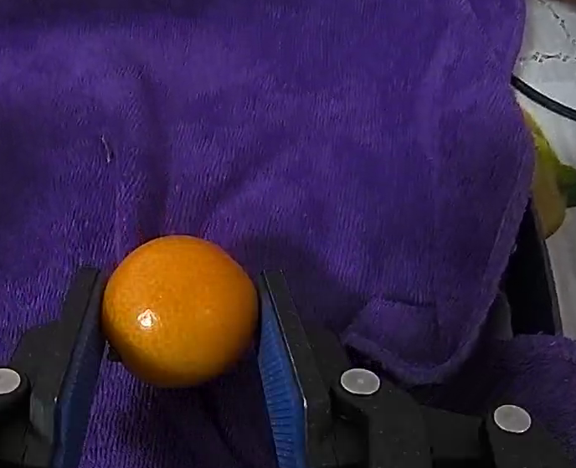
From the camera's viewpoint, the farther of pixel (x=88, y=180) and pixel (x=205, y=68) is pixel (x=205, y=68).
The range from the camera to pixel (x=499, y=362) is 4.3 in.
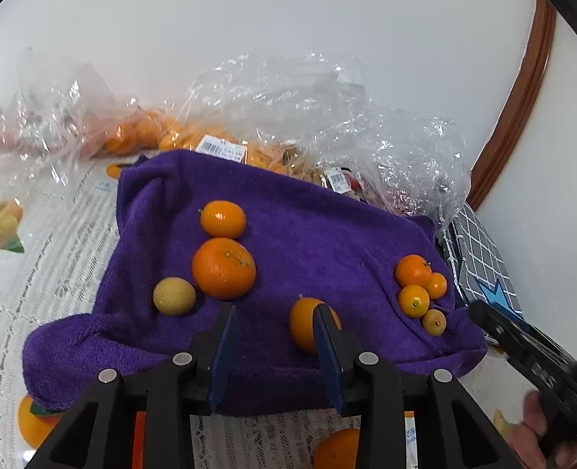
From the camera's viewpoint, the farther of pixel (x=253, y=77) and pixel (x=273, y=286) is pixel (x=253, y=77).
The range from the camera to pixel (x=158, y=195) is 6.9 in.
